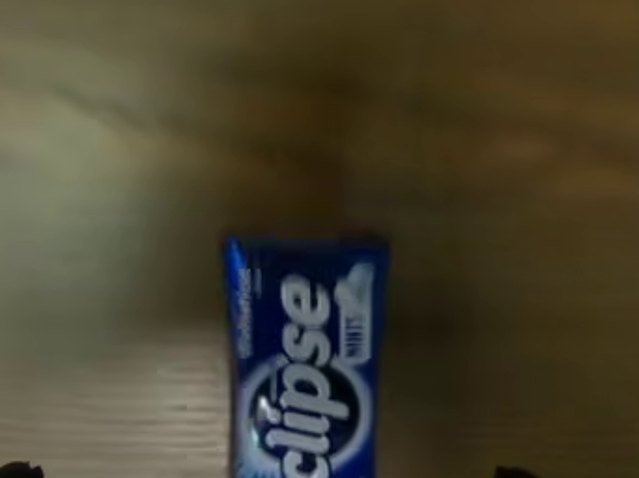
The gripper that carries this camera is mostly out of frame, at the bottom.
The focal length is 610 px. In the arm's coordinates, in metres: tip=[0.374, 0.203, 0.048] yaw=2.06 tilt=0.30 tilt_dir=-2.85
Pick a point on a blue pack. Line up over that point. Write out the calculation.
Blue pack: at (303, 284)
Spot straight below the gripper: (266, 384)
Gap right in the image ≈ 0.007 m
Gap up in the image ≈ 0.022 m
Image right, in the arm's axes = (cos(yaw), sin(yaw)) = (cos(2.06), sin(2.06)) = (-0.470, 0.883)
Image up, in the arm's axes = (-sin(yaw), cos(yaw)) = (-0.883, -0.470)
Move = gap right × image right + gap up × image up = 0.007 × (-0.470, 0.883) + 0.022 × (-0.883, -0.470) = (-0.023, -0.004) m
New position = tip + move = (0.374, 0.203) + (-0.023, -0.004) = (0.351, 0.199) m
Length of the move = √((-0.023)² + (-0.004)²) = 0.023 m
Lined up before the move (within 0.02 m)? 0.023 ≥ 0.02, so no
